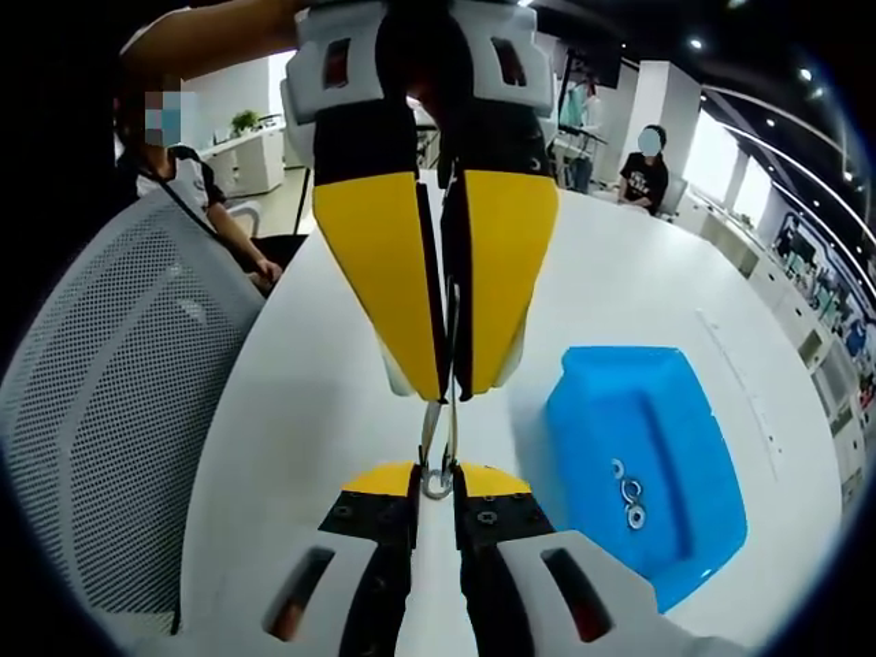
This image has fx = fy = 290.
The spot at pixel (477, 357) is 0.12 meters above the table.
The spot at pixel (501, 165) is 0.16 meters above the table.
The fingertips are 0.04 meters off the table.
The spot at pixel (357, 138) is 0.16 meters above the table.
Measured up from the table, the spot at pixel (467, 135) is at 0.16 meters.
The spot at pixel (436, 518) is 0.00 meters above the table.
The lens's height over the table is 0.17 meters.
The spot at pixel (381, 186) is 0.15 meters above the table.
